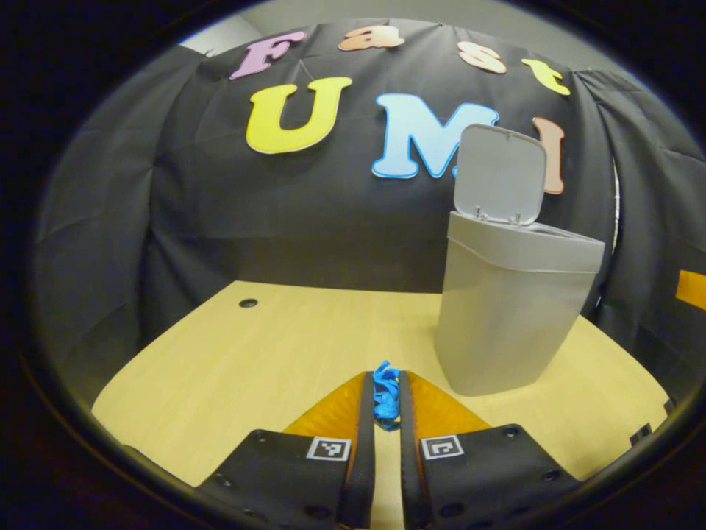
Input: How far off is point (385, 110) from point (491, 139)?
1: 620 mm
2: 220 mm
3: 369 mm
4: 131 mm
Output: 3
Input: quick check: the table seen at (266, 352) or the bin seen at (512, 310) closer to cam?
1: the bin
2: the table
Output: 1
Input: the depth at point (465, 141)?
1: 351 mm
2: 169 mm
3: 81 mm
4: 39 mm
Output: 1
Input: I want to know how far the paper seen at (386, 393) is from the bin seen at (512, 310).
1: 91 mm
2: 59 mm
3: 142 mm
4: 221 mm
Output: 4
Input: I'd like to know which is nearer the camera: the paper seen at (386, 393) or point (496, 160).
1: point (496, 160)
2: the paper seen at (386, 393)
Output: 2
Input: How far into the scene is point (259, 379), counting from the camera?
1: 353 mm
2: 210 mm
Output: 1
